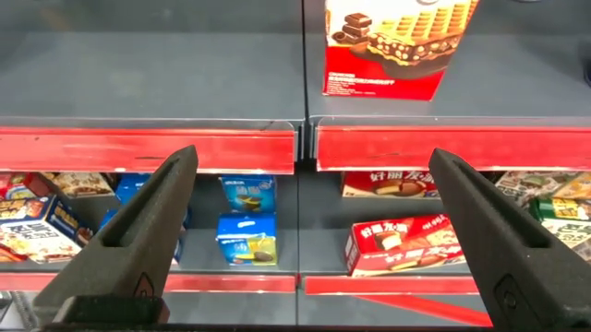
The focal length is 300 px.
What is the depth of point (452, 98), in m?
0.266
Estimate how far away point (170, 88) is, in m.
0.283
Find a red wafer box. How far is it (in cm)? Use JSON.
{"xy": [392, 245], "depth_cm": 49.4}
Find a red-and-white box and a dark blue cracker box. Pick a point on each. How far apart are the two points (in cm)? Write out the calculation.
Red-and-white box: pixel (392, 38), depth ≈ 22.0 cm
Dark blue cracker box: pixel (247, 231), depth ≈ 49.0 cm
Difference across the image ≈ 25.0 cm
Depth difference = 49.0 − 22.0 = 27.0 cm
Straight-line distance = √(difference across the image² + depth difference²) = √(25.0² + 27.0²) = 36.8 cm
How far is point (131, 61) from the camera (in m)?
0.309
